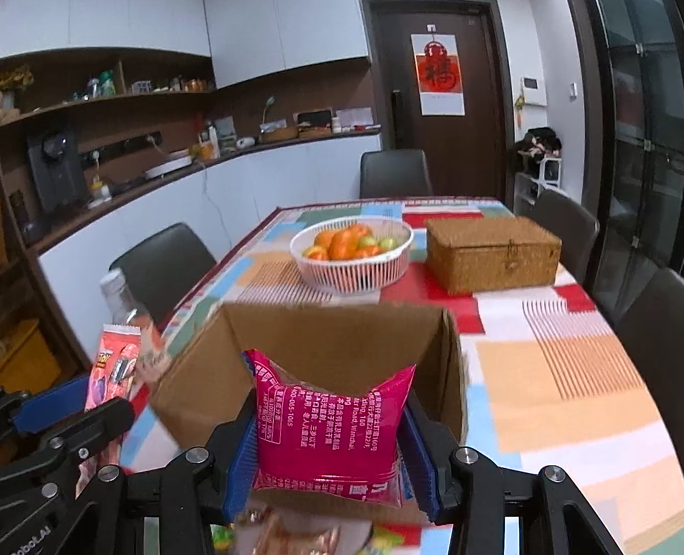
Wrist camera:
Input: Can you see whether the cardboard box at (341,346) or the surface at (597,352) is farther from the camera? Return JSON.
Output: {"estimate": "surface at (597,352)"}
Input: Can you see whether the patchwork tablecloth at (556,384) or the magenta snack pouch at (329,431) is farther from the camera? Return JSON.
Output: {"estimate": "patchwork tablecloth"}
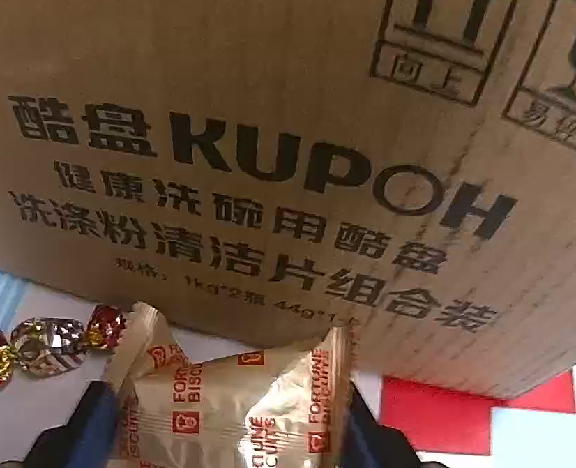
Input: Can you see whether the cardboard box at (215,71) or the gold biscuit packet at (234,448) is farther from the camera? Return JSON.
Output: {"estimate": "gold biscuit packet"}
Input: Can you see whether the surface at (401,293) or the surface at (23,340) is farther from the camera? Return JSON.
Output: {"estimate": "surface at (23,340)"}
